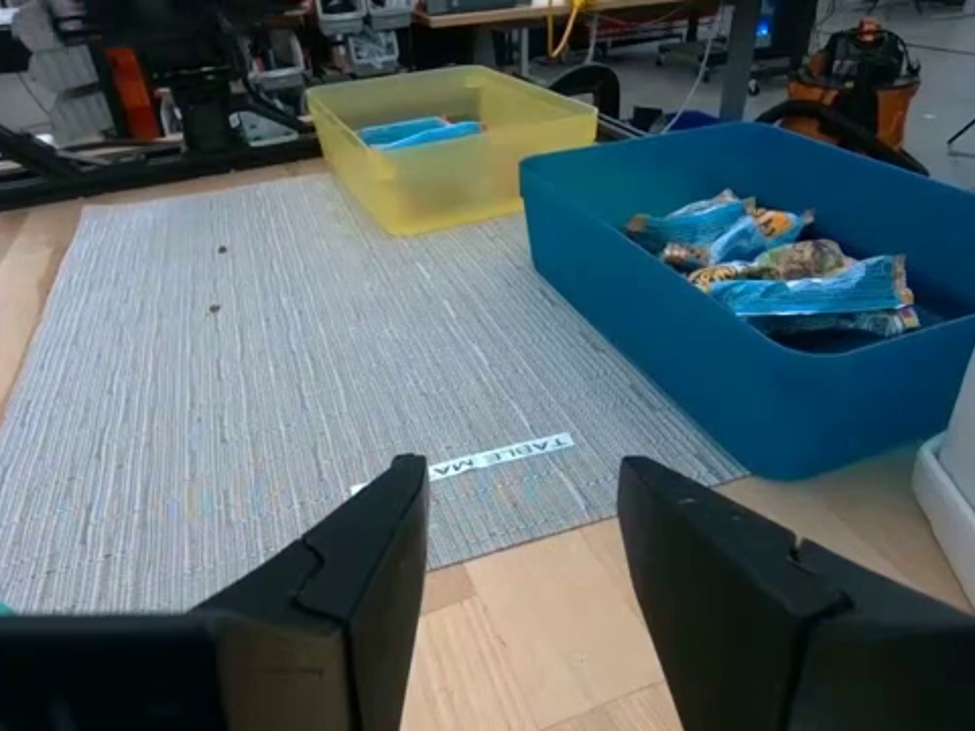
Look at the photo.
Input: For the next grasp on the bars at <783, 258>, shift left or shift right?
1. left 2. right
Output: 2.
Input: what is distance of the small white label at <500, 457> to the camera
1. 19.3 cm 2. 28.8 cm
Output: 2.
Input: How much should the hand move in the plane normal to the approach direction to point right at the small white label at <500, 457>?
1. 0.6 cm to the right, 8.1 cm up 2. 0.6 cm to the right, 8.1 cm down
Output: 2.
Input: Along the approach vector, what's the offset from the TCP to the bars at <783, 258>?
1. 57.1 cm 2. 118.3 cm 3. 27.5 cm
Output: 3.
